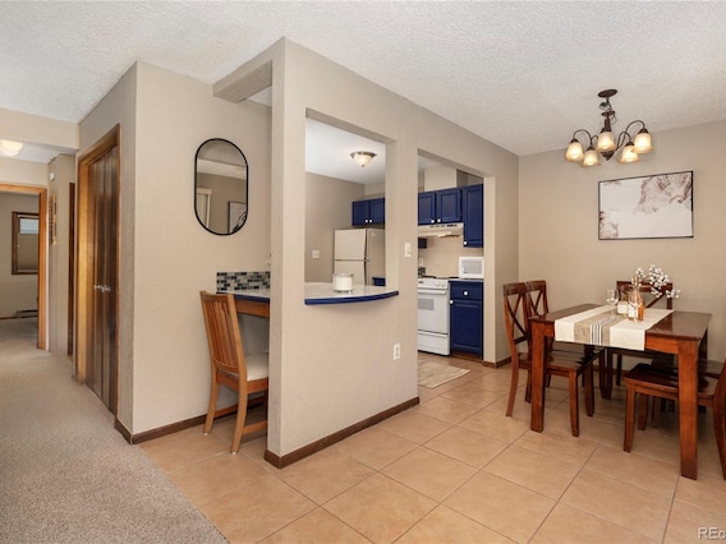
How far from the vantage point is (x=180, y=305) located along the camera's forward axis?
278cm

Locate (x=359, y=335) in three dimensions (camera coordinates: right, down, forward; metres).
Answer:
(-0.02, 0.44, 2.80)

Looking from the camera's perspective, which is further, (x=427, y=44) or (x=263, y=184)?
(x=263, y=184)

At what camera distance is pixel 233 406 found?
2.93m

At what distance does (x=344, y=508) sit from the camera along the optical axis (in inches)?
74.6

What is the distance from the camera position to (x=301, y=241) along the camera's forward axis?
2406mm

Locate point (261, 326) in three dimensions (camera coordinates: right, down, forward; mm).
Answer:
(-812, 436, 3256)

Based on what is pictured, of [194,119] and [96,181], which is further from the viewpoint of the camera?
[96,181]

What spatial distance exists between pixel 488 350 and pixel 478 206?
168 cm

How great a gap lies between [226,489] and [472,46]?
2.82 meters

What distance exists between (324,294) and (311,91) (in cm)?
127

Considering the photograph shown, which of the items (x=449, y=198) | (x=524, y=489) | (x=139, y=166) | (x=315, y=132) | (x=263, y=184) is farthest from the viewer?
(x=449, y=198)

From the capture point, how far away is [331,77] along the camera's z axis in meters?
2.57

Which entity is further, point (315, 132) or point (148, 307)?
point (315, 132)

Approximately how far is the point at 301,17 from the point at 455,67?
42.7 inches

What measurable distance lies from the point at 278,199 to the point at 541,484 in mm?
2116

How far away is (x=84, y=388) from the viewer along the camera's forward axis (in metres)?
3.67

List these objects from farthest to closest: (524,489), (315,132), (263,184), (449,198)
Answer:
(449,198) → (315,132) → (263,184) → (524,489)

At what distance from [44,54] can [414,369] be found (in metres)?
3.30

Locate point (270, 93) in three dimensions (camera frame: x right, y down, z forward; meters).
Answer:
(-0.70, -1.36, 3.09)

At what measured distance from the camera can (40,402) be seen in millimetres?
3324

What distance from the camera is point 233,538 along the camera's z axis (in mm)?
1694

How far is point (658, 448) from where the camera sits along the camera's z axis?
8.15ft
